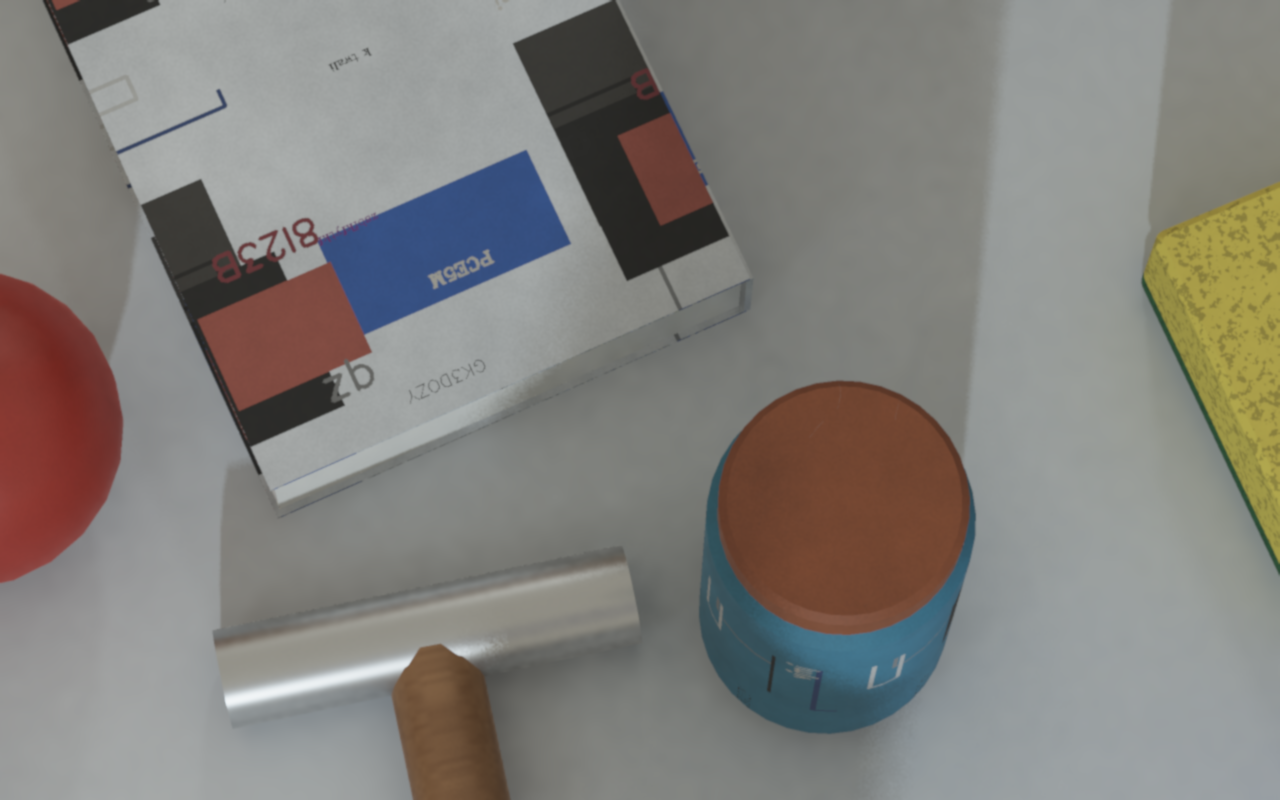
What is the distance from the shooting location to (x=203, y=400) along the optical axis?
1.426 m

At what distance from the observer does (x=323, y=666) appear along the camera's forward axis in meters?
1.382

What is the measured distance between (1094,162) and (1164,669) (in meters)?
0.142

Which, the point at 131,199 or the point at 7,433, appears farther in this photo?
the point at 131,199

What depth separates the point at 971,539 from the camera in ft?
4.273

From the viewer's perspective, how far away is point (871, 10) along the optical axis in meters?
1.455

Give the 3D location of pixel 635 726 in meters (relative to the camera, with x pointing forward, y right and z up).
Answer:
(1.405, -0.001, -0.087)

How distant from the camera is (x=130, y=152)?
1410mm

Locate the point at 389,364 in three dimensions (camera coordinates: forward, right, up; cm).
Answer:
(139.6, -6.6, 0.9)

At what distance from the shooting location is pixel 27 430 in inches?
53.13

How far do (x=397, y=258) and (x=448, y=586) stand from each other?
3.48 inches

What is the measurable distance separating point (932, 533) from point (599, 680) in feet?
0.508

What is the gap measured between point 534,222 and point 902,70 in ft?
0.386

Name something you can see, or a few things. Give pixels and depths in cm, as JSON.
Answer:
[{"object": "jar", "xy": [834, 556], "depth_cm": 128.1}]

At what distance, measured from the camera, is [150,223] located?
4.610 ft

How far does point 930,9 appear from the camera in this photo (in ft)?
4.775
